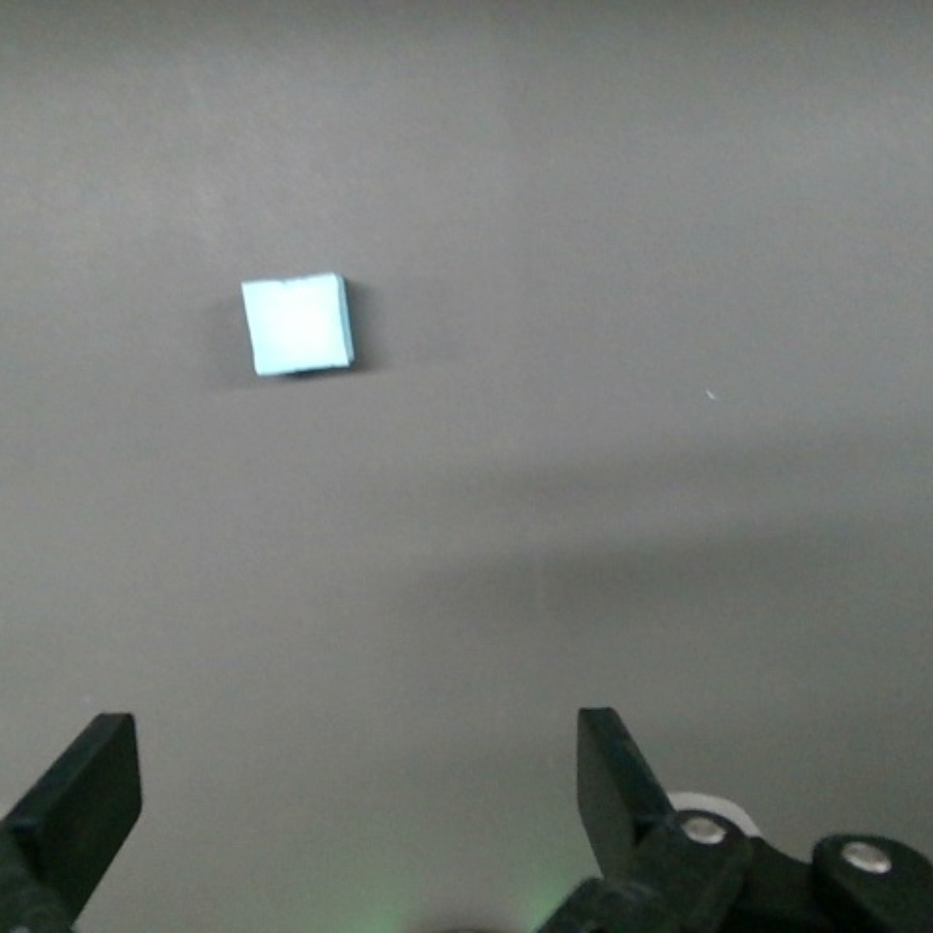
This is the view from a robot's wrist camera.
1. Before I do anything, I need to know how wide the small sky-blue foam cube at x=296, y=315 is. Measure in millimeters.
I'd say 65 mm.
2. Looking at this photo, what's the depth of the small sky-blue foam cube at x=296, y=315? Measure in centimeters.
Somewhere near 48.9 cm.
